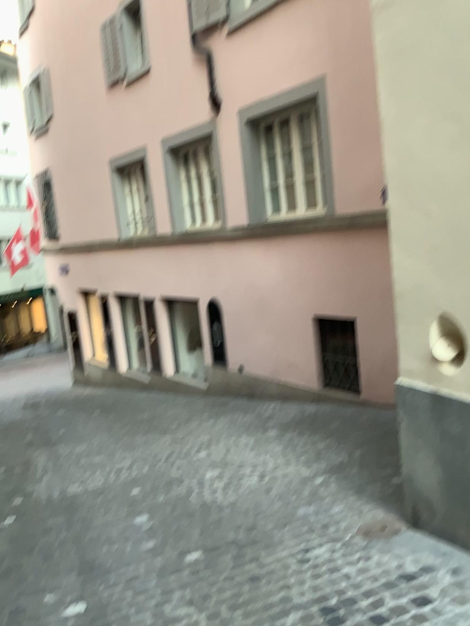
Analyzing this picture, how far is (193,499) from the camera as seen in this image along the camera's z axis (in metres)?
4.66

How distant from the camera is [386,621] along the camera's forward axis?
2.61 m

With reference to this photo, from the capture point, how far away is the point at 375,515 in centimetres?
373

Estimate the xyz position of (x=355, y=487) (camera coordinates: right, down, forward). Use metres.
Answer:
(0.86, 1.24, 4.28)

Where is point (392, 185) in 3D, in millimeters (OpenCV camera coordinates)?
(851, -687, 3277)

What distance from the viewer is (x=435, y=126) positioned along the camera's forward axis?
294 cm

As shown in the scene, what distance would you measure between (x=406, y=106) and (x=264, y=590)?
2.59 meters

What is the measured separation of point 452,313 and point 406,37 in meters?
1.39

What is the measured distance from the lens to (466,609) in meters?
2.58

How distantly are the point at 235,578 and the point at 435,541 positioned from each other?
3.64 ft

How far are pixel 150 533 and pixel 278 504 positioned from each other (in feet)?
2.96

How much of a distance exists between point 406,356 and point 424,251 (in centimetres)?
60

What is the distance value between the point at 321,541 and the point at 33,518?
8.04 feet

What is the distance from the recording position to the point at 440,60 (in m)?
2.84

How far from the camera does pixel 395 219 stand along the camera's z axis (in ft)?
10.8

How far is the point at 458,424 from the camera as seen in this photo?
3.09m

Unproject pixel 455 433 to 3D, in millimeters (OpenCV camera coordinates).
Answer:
(1144, 626, 3122)

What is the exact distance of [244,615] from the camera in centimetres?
289
